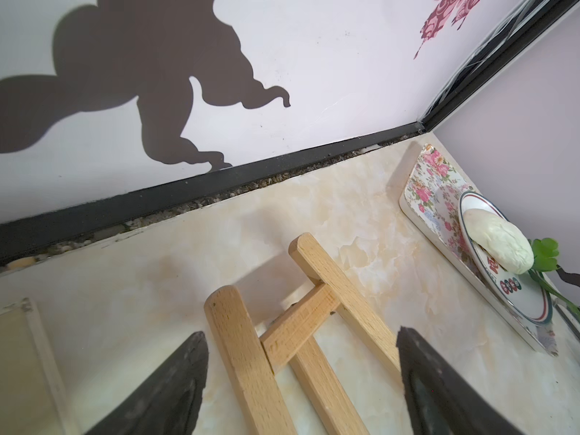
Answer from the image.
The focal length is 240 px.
1. Out of the white vegetable and the floral tray, which one is the farther away? Reply in plain English.
That would be the floral tray.
2. how far away is the plate from the camera in this shot
Round it. Reply in plain English.
Around 39 centimeters.
3. The white vegetable, length end to end? Round it. Reply in plain English.
I'd guess 12 centimeters.
